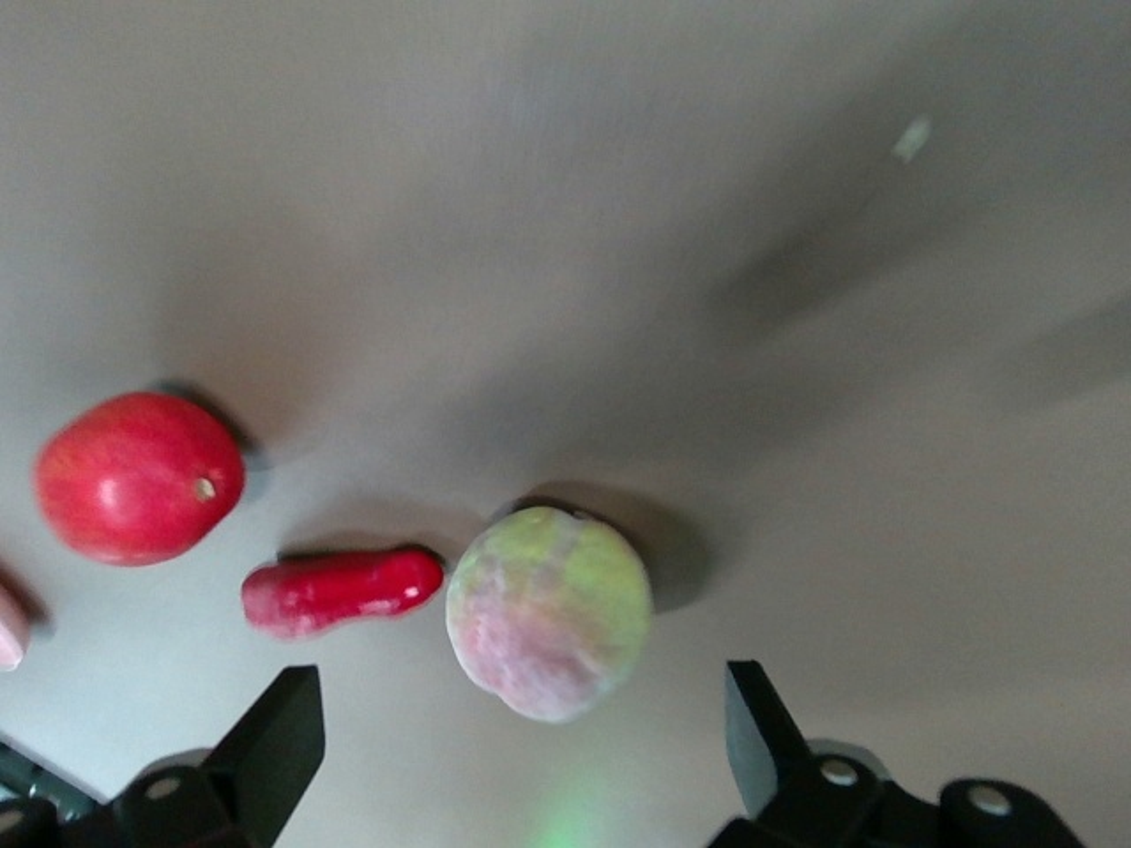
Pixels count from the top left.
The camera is 0.18 m above the work surface.
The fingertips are 0.10 m off the work surface.
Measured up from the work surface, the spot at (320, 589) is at 0.03 m.
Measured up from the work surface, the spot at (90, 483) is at 0.06 m.
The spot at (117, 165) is 0.00 m above the work surface.
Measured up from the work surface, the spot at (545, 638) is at 0.05 m.
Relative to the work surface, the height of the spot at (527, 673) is 0.06 m.
